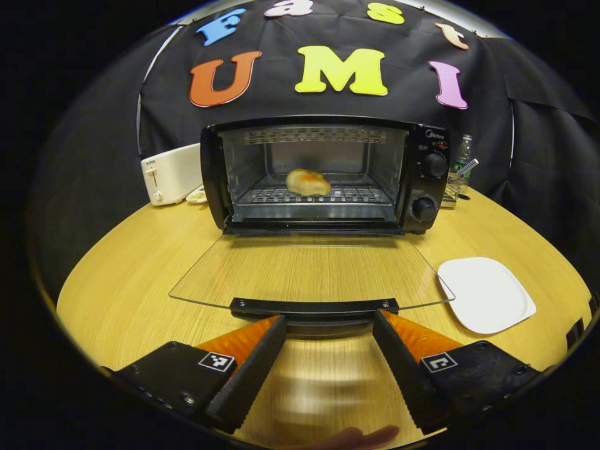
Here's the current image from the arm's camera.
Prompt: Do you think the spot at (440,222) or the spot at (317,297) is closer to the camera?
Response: the spot at (317,297)

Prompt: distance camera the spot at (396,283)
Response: roughly 209 millimeters

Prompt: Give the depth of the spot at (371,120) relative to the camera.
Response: roughly 202 millimeters

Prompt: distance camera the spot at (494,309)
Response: roughly 124 millimeters

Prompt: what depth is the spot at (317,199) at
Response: roughly 316 millimeters

